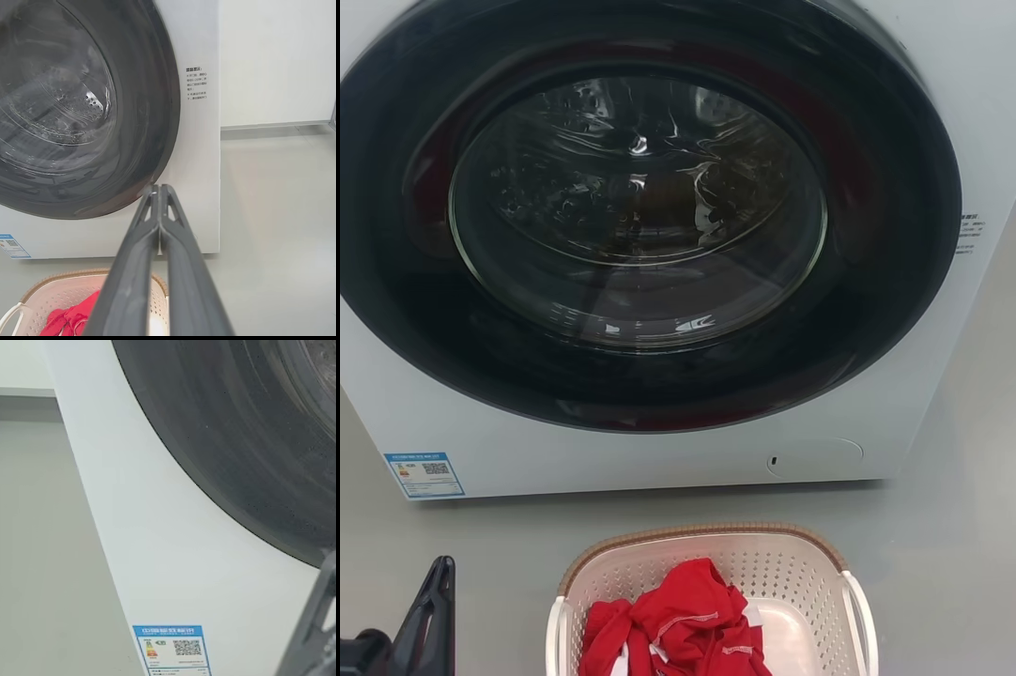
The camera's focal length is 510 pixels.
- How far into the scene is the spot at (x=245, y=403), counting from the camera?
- Roughly 38.0cm
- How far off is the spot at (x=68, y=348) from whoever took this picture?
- Roughly 39.5cm
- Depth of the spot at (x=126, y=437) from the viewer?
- Roughly 42.6cm
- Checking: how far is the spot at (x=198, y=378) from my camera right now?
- Roughly 36.9cm
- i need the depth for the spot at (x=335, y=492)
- Roughly 40.7cm
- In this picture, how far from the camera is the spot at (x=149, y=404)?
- Roughly 38.5cm
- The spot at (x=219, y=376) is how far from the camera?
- Roughly 37.0cm
